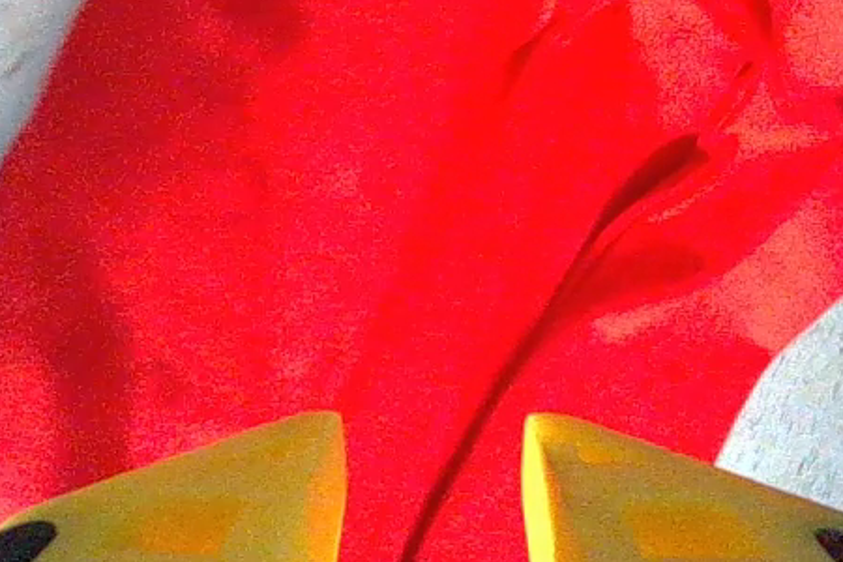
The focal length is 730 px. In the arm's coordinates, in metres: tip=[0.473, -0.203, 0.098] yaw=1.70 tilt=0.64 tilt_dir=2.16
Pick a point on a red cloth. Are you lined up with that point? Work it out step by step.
Red cloth: pixel (488, 94)
Spot straight below the gripper: (236, 280)
Offset right in the picture: about 0.065 m
Offset up in the picture: about 0.037 m
Picture right, in the arm's axes = (cos(yaw), sin(yaw)) = (cos(1.70), sin(1.70)) = (-0.129, 0.992)
Picture up, in the arm's axes = (-sin(yaw), cos(yaw)) = (-0.992, -0.129)
Move = offset right * picture right + offset up * picture up = 0.065 * (-0.129, 0.992) + 0.037 * (-0.992, -0.129) = (-0.045, 0.060) m
Goal = tip + move = (0.473, -0.203) + (-0.045, 0.060) = (0.428, -0.143) m
Length of the move = sqrt((-0.045)^2 + 0.060^2) = 0.075 m
Lined up (within 0.02 m)? 0.075 >= 0.02, so no
